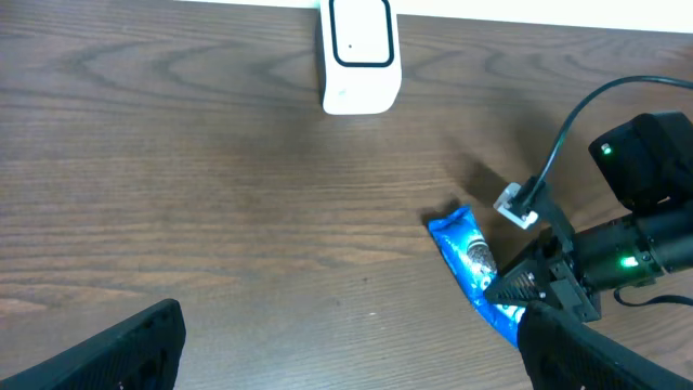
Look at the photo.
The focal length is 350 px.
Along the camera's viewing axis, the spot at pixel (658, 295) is 46.3 cm out.
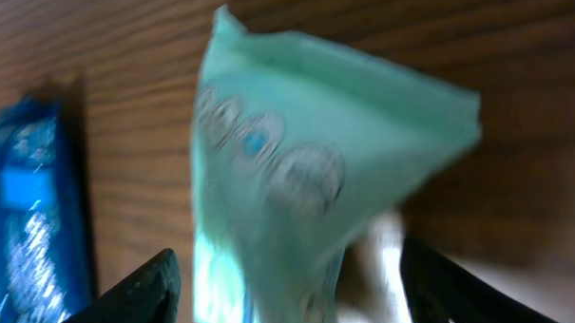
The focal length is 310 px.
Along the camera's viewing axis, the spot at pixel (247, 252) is 9.2 cm out.
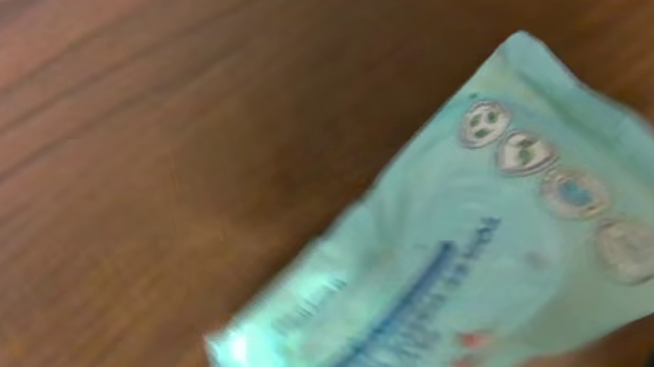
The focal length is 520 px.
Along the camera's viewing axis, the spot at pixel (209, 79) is 17.1 cm out.
